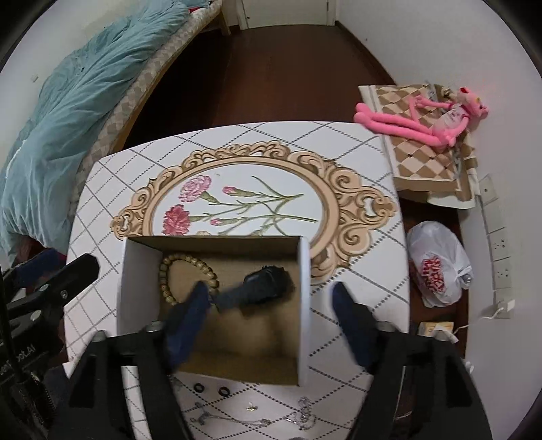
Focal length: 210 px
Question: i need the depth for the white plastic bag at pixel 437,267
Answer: 43.5cm.

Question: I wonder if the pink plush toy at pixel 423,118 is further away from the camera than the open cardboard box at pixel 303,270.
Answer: Yes.

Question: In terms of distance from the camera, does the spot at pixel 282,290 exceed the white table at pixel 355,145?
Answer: No.

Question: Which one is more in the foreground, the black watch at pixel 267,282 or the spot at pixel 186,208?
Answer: The black watch at pixel 267,282.

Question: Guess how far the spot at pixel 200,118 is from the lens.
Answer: 93.4cm.

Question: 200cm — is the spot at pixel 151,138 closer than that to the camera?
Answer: Yes.

